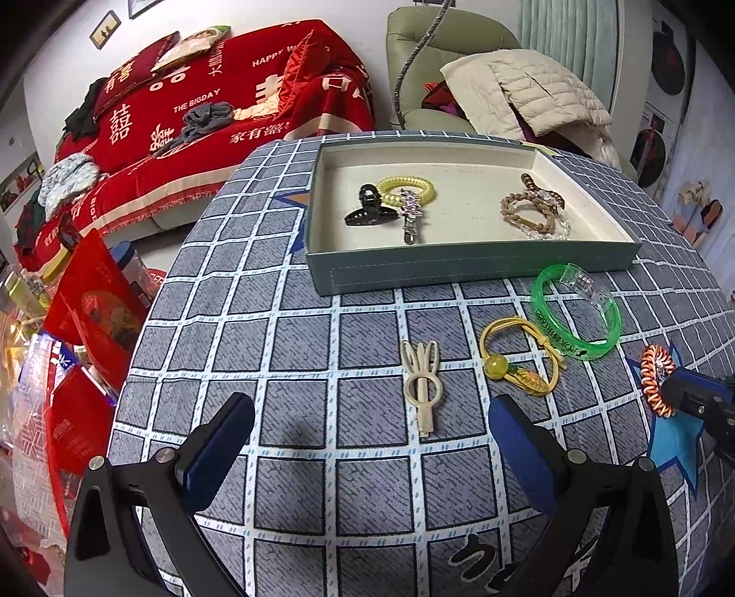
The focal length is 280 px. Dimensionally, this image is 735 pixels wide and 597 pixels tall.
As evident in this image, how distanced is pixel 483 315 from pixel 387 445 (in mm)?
98

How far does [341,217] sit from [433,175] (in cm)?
13.0

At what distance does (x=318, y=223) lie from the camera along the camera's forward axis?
207 millimetres

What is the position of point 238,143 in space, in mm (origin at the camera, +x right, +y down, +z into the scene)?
(-479, -615, 807)

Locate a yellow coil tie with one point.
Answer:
(406,187)

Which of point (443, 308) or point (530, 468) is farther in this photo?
point (443, 308)

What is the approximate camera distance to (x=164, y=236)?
1.19 meters

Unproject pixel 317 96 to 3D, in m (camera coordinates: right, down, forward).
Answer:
(-0.167, -0.678, 0.681)

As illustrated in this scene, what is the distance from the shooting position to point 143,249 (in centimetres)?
114.4

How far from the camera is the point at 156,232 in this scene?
41.63 inches

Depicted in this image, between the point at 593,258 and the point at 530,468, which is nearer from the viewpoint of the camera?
the point at 530,468

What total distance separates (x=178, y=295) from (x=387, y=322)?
167mm

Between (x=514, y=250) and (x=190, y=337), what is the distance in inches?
8.71

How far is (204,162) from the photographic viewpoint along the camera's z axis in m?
0.82

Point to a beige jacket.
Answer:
(528, 87)

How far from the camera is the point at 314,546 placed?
93 millimetres

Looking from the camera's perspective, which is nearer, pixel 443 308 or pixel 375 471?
pixel 375 471

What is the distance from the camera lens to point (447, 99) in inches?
28.99

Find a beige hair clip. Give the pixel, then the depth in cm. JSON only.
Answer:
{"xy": [421, 385], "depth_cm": 13.8}

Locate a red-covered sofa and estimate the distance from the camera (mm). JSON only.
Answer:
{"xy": [200, 154], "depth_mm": 809}

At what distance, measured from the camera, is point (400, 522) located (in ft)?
0.33
